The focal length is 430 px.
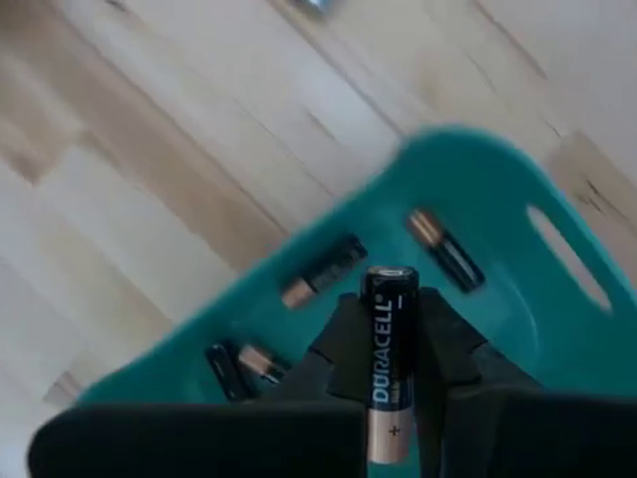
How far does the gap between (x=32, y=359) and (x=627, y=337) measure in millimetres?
300

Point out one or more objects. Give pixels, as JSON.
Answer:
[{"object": "Duracell battery", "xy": [386, 365]}]

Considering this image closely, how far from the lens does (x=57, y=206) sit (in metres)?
0.244

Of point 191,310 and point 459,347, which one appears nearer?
point 459,347

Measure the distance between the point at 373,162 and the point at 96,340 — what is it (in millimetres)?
185

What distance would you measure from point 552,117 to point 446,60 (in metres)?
0.061

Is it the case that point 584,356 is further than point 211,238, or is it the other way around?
point 211,238

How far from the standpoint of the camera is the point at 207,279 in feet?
0.776

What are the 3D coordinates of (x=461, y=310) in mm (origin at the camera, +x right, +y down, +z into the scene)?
(73, 36, 216)

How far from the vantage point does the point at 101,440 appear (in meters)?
0.037

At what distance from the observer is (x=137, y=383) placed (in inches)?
7.45

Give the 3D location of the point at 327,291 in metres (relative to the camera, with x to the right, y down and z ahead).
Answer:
(0.005, 0.027, 0.222)

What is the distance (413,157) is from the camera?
166mm

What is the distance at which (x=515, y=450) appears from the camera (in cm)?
3.7

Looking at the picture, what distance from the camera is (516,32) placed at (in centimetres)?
21.2

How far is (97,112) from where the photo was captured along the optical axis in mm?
239

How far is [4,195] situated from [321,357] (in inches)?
10.08
